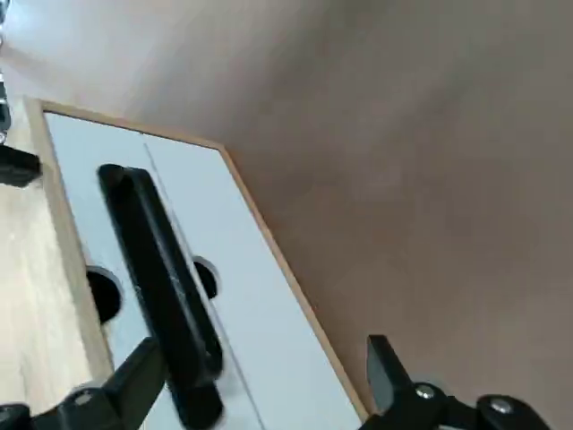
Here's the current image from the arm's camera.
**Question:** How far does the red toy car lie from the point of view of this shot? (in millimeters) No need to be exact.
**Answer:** no red toy car visible

**Question:** How far is it from the black handle @ 161,288 over to the spot at pixel 360,23? (in millimeters) No need to be exact.
**Answer:** 288 millimeters

